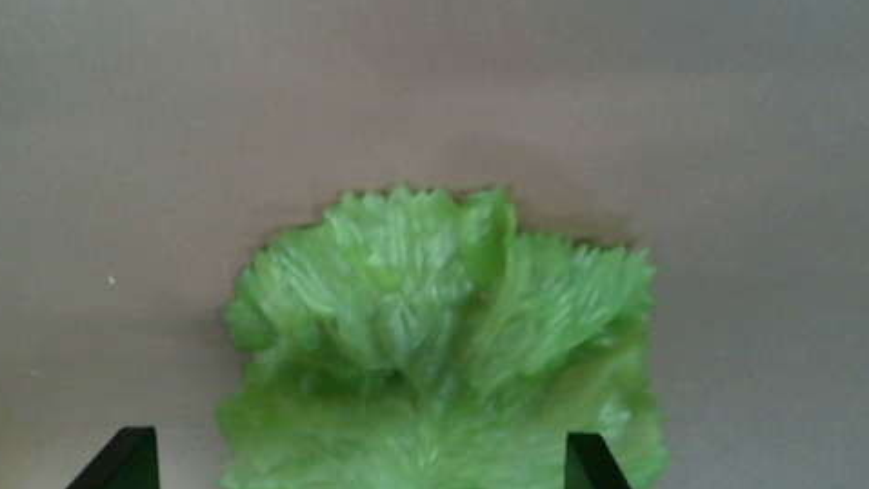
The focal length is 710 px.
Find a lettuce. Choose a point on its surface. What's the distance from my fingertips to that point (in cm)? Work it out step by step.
Where the fingertips would meet: at (367, 448), depth ~ 16.4 cm
Lettuce: at (435, 389), depth ~ 18.2 cm
Forward = object depth - fingertip depth = 18.2 - 16.4 = 1.8 cm
Right of the fingertips ~ 1.6 cm
Down from the fingertips ~ -0.9 cm
Distance = sqrt(forward**2 + right**2 + down**2) = sqrt(1.8**2 + 1.6**2 + (-0.9)**2) = 2.6 cm
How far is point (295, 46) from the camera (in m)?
0.157
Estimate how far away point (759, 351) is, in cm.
19.3
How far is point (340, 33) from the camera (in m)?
0.157
